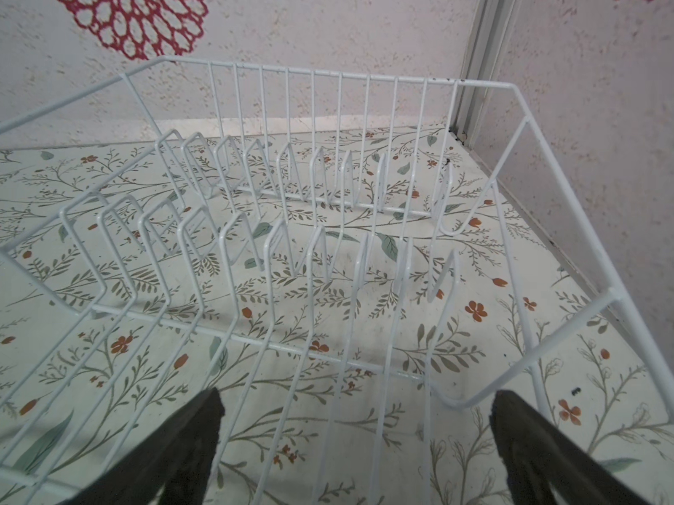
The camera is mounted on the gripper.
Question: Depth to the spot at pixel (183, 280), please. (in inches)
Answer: 9.8in

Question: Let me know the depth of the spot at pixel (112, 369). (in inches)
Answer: 8.0in

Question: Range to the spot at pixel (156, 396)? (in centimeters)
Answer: 18.9cm

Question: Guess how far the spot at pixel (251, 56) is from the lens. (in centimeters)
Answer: 40.4cm

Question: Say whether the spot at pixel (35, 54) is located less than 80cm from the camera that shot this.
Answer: yes

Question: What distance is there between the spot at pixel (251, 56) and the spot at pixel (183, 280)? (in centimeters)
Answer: 32.2cm

